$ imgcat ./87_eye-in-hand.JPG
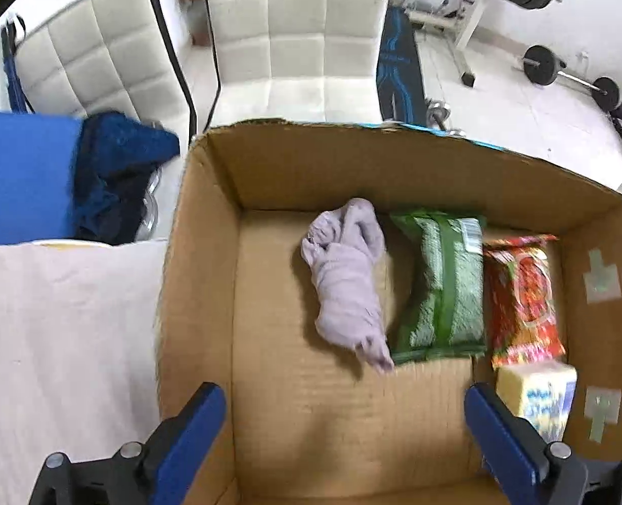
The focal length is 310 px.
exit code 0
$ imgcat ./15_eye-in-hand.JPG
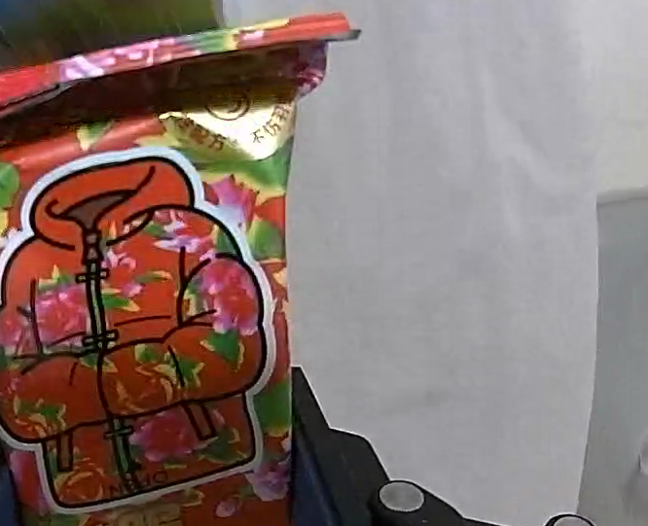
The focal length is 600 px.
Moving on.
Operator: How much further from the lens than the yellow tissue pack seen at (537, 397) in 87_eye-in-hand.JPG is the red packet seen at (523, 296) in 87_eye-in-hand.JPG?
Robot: Approximately 43 millimeters
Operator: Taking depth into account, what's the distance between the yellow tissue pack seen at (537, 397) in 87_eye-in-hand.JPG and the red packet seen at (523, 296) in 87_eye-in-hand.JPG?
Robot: Approximately 80 millimeters
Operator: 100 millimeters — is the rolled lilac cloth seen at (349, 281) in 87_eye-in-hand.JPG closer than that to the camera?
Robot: No
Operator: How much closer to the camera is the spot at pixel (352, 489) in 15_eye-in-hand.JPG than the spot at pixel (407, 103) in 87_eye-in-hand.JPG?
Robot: 930 millimeters
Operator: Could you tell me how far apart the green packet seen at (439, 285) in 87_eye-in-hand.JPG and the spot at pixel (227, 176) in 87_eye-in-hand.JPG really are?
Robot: Approximately 158 millimeters
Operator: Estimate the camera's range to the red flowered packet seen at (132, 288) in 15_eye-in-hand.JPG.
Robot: Approximately 85 millimeters
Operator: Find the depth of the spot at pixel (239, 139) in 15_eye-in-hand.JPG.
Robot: Approximately 90 millimeters
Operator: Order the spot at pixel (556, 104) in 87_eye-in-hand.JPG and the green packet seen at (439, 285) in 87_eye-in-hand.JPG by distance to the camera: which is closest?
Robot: The green packet seen at (439, 285) in 87_eye-in-hand.JPG
